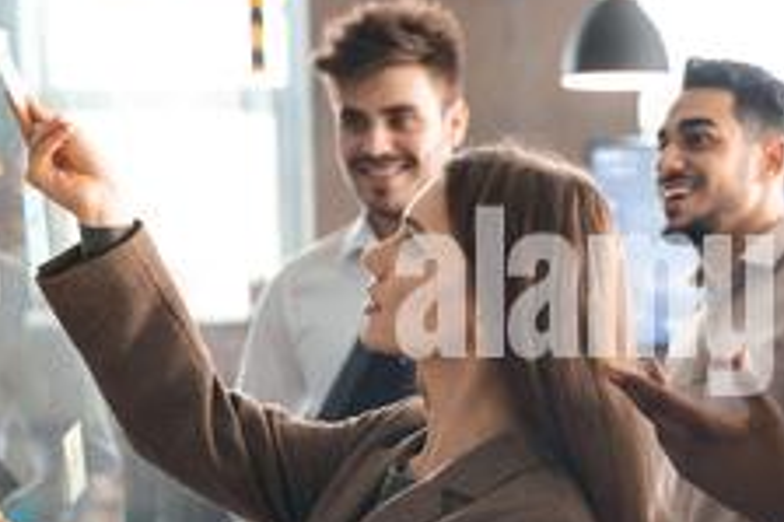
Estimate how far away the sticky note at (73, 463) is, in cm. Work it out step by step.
Edge pixels: (73, 423), (76, 503)
Actual size ≈ 8.9 cm
Size in pixels = √((76 − 73)² + (503 − 423)²) = 80 px
Focal length ≈ 1460 px
Distance = focal length × actual size ÷ size in pixels = 1460 × 8.9 ÷ 80 = 162.4 cm
